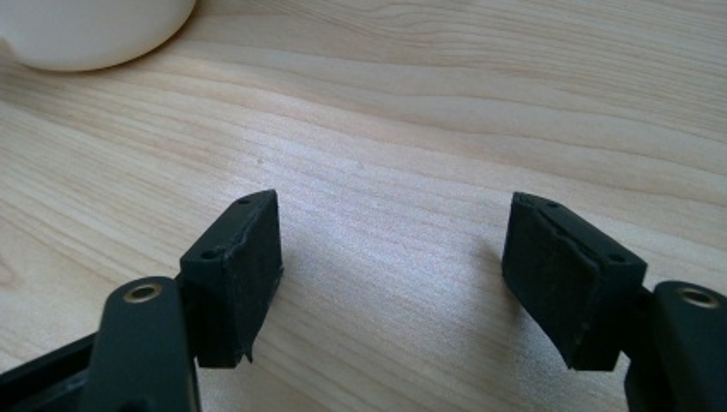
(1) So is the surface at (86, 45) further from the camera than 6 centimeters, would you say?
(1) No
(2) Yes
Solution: 2
